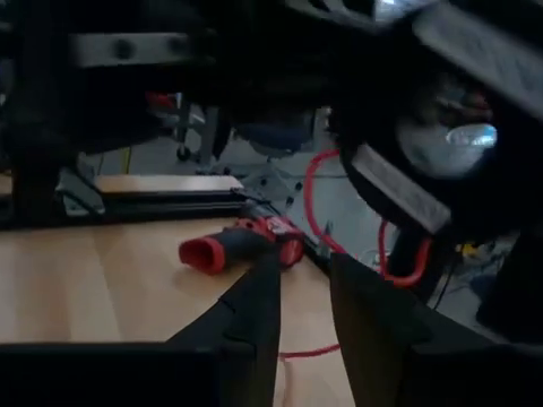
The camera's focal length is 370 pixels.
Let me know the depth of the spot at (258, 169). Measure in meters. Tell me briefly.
The depth of the spot at (258, 169) is 3.276 m.

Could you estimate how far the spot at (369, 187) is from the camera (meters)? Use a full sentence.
Measured from the camera, the spot at (369, 187) is 0.118 m away.

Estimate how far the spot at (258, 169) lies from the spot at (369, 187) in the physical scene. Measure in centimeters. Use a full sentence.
The actual distance between the spot at (369, 187) and the spot at (258, 169) is close to 317.6 cm.

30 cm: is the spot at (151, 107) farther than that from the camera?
no

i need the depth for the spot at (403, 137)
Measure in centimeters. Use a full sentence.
The spot at (403, 137) has a depth from the camera of 10.8 cm.

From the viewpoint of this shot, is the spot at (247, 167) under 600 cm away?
yes

